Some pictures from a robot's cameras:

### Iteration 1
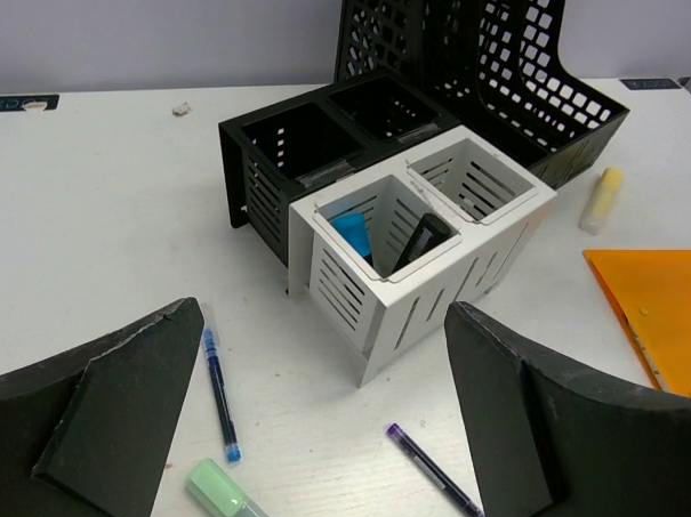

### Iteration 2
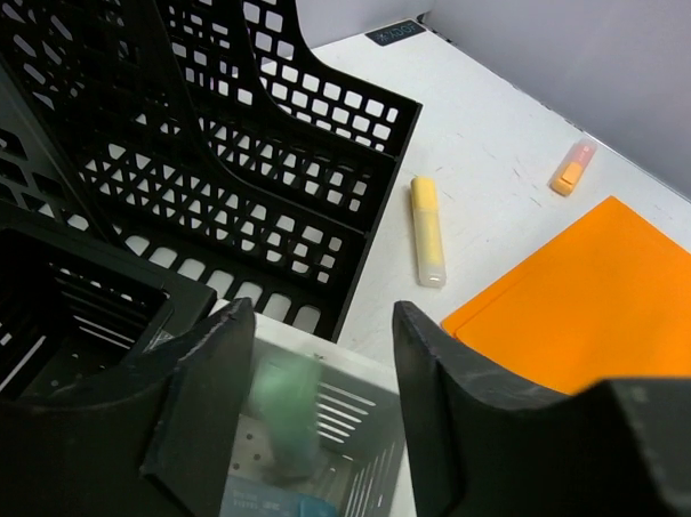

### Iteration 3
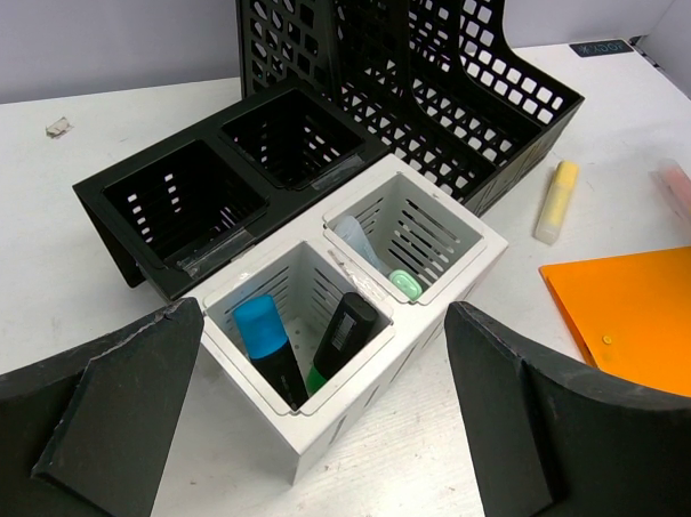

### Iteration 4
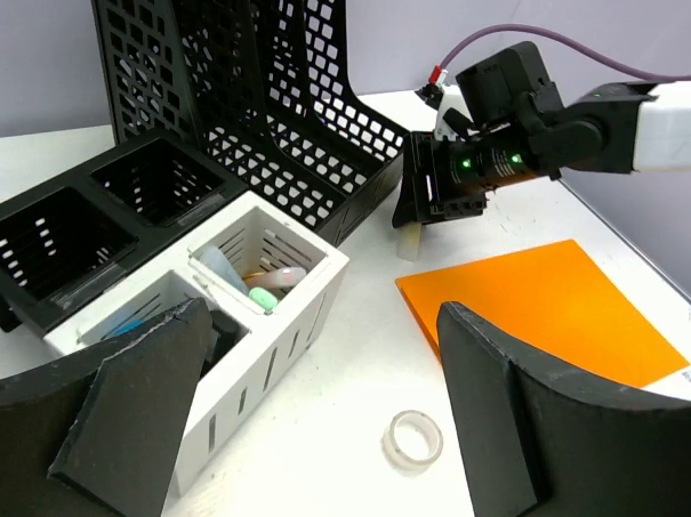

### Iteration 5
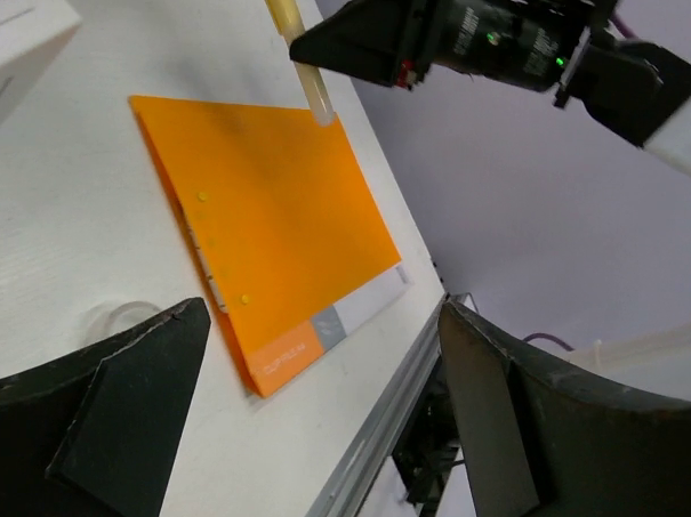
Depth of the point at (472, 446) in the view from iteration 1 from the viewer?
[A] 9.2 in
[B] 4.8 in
B
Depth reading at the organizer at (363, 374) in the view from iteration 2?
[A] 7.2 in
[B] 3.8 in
A
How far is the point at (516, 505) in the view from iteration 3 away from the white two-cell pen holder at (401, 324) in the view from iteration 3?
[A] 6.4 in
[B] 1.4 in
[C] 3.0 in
A
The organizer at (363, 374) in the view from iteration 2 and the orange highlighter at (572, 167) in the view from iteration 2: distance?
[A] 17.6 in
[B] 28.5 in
A
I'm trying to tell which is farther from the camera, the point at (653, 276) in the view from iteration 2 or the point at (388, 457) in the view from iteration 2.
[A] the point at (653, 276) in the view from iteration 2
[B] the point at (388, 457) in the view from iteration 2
A
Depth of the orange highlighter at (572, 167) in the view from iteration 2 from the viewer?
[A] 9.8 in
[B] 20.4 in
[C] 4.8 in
B
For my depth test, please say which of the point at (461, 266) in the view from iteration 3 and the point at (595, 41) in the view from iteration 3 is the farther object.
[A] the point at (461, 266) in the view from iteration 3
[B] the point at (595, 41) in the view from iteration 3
B
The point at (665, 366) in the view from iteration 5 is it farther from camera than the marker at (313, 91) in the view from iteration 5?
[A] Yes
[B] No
A
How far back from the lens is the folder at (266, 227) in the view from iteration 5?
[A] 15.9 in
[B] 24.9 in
A
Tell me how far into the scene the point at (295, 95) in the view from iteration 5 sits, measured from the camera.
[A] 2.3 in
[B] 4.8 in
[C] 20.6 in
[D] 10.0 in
C
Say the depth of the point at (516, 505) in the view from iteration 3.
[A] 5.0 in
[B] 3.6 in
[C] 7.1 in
B
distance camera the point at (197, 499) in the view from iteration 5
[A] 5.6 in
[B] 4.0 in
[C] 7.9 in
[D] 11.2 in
D
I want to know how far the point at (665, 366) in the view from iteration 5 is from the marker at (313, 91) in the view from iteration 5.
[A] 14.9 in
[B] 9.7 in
A
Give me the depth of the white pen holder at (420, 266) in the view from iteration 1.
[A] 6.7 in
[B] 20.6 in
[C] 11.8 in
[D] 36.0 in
C
